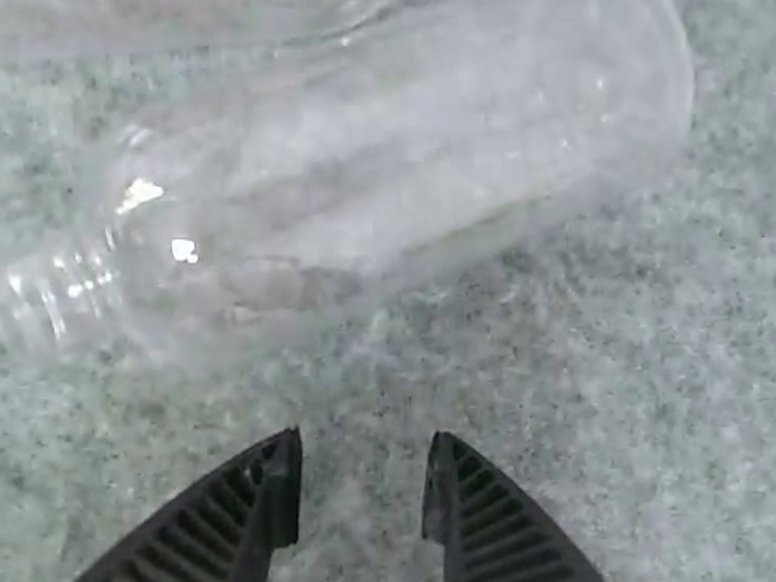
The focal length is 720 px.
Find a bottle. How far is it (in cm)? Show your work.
Position in the image: (260, 208)
Opposite edges: (291, 61), (383, 294)
Span in the image = sqrt((383 - 291)**2 + (294 - 61)**2) = 251 px
Real span ~ 4.8 cm
Distance from the camera = focal length * real span / span in the image = 720 * 4.8 / 251 = 13.8 cm
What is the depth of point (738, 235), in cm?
15.4
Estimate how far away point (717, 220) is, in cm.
15.3
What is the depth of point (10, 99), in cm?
13.0
